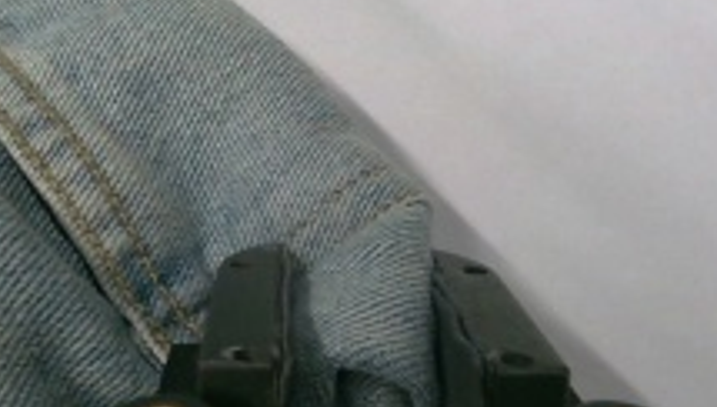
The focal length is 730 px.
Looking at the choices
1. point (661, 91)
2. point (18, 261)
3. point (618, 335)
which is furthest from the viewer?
point (661, 91)

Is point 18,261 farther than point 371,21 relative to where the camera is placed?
No

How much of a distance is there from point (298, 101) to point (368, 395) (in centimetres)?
5.0

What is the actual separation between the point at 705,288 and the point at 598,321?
0.057ft

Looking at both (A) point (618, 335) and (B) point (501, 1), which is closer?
(A) point (618, 335)

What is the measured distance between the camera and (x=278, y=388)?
0.226 feet

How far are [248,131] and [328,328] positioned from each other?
0.036 metres

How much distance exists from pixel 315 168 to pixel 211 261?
1.9 cm

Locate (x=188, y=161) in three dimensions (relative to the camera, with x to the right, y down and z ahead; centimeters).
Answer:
(-2.6, -0.6, 10.8)

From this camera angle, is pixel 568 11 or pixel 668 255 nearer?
pixel 668 255

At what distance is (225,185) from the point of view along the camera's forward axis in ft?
0.341

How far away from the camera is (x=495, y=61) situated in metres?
0.147

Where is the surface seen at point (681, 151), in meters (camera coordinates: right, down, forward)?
(0.056, -0.009, 0.133)

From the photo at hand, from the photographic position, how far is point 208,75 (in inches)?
4.65

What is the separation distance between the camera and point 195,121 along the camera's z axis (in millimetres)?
112

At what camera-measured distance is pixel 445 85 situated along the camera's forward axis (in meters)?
0.146

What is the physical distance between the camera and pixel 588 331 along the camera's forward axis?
119mm

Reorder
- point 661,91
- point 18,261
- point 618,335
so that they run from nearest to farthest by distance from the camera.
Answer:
point 18,261 < point 618,335 < point 661,91

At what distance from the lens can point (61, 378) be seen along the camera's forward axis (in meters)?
0.085

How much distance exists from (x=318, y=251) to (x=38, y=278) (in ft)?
0.119

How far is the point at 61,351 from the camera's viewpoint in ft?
0.285

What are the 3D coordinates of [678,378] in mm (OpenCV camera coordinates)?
(48, 27, 114)

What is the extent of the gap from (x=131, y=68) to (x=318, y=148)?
3.8 cm
